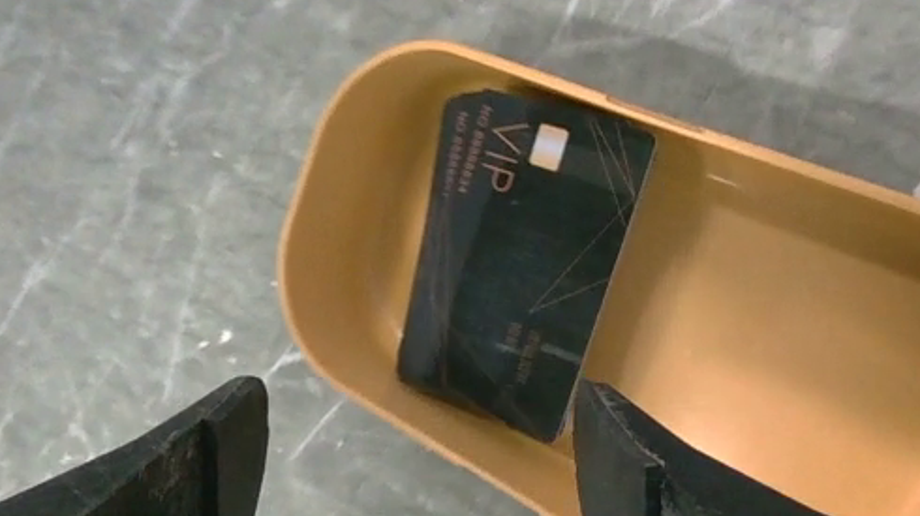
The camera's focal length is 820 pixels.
**Let me know if the black VIP credit card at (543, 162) or the orange tray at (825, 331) is nearer to the fingertips.**
The black VIP credit card

